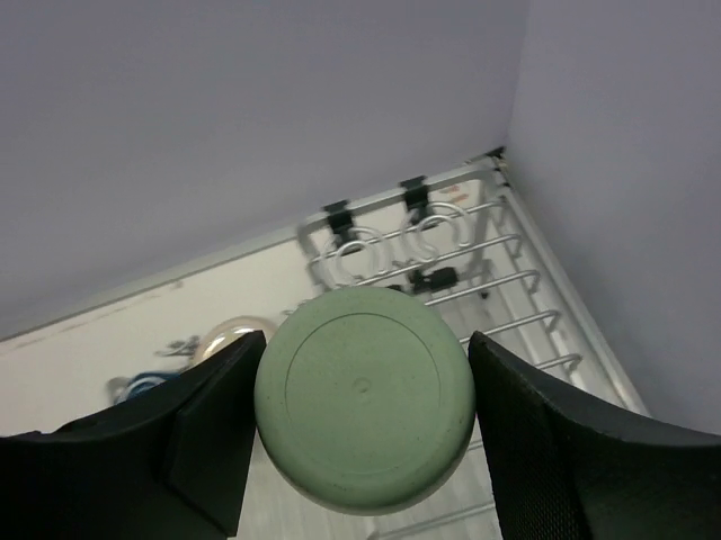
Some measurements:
camera range to the surface at x=305, y=228:
33cm
which farther the surface at x=232, y=477 vs the surface at x=197, y=108:
The surface at x=197, y=108
the surface at x=417, y=21 range from camera:
43cm
est. distance the surface at x=661, y=23 to the surface at x=305, y=228:
29cm
extra camera distance the surface at x=661, y=23 compared to the surface at x=154, y=398:
22cm
depth of the surface at x=133, y=243:
57cm
